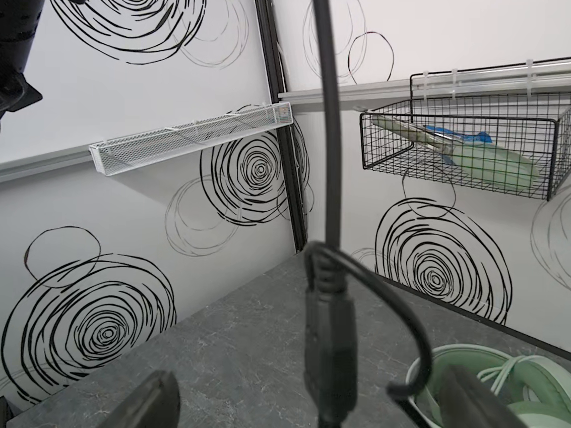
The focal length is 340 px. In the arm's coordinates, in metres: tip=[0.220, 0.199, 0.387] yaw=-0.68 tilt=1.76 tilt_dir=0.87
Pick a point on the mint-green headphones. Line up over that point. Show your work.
Mint-green headphones: at (542, 407)
Where the gripper would land: below the image
Offset right in the image ≈ 0.229 m
Offset up in the image ≈ 0.215 m
Image right, in the arm's axes = (cos(yaw), sin(yaw)) = (cos(-0.68), sin(-0.68)) = (0.778, -0.629)
Image up, in the arm's axes = (-sin(yaw), cos(yaw)) = (0.629, 0.778)
Move = offset right × image right + offset up × image up = 0.229 × (0.778, -0.629) + 0.215 × (0.629, 0.778) = (0.313, 0.023) m
Target = tip + move = (0.220, 0.199) + (0.313, 0.023) = (0.533, 0.222) m
Distance to move = √(0.313² + 0.023²) = 0.314 m
Lined up already (within 0.02 m)? 0.314 ≥ 0.02, so no
